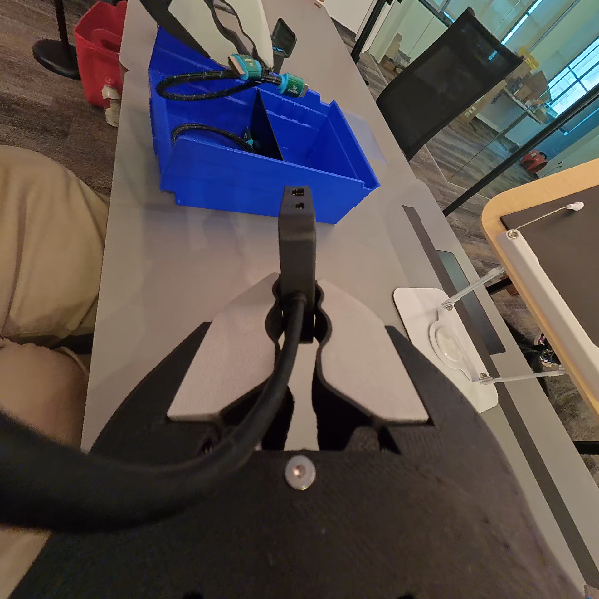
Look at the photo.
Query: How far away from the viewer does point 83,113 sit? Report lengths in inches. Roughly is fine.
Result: 45 in
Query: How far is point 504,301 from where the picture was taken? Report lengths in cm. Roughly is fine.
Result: 225 cm
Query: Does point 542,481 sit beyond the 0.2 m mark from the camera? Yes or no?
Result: yes
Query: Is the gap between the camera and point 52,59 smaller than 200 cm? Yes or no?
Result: yes
